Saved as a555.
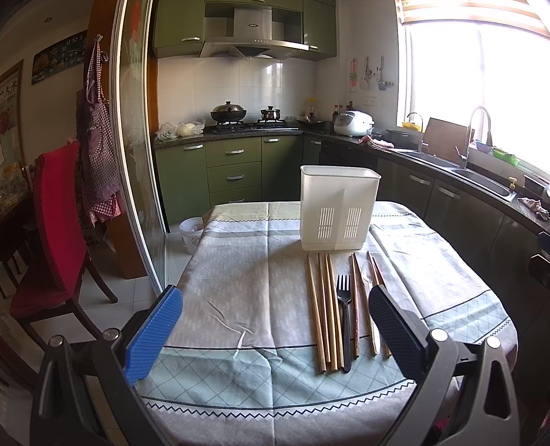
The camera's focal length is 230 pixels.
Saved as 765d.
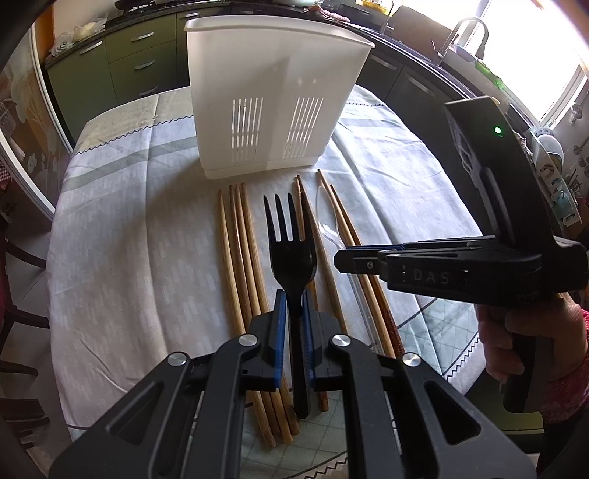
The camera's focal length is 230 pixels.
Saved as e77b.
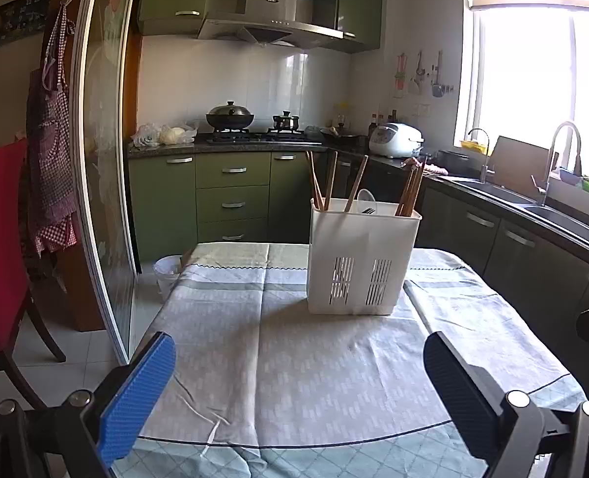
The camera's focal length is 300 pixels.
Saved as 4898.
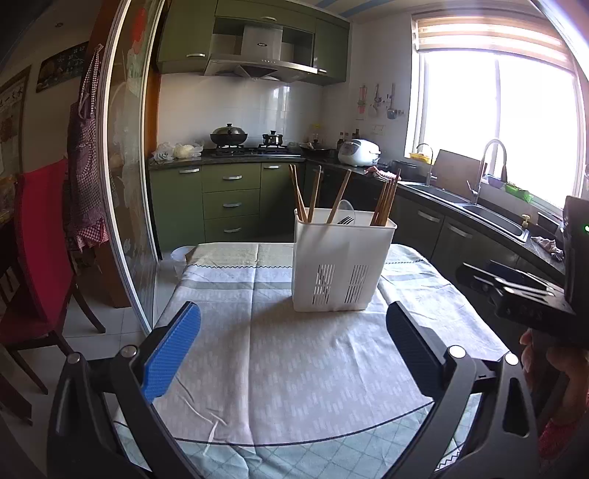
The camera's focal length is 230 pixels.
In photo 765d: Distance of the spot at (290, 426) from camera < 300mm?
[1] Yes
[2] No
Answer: 1
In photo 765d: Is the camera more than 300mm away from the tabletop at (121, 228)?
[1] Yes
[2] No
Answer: 2
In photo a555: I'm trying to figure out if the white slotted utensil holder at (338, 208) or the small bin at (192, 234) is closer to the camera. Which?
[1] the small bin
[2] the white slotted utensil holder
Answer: 2
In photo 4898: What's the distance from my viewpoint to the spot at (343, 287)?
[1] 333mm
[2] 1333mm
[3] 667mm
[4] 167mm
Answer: 1
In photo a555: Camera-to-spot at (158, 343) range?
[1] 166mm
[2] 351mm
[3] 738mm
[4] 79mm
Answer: 4
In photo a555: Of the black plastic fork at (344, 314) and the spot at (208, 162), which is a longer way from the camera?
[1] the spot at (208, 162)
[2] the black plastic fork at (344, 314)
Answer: 1
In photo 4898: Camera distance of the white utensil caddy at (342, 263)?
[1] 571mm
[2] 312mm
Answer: 2
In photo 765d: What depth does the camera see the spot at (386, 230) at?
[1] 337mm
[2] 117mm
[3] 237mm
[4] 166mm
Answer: 3
